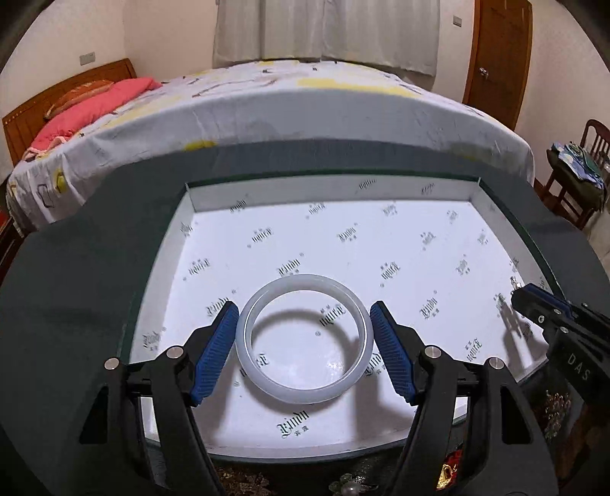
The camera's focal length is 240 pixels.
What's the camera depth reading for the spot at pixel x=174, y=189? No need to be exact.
26 cm
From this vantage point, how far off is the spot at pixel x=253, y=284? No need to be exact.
16 cm
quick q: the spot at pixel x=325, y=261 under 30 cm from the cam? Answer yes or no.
yes
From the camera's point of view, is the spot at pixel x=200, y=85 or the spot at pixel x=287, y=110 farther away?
the spot at pixel x=200, y=85
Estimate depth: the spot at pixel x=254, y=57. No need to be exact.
125 cm
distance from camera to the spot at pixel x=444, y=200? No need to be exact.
23 cm
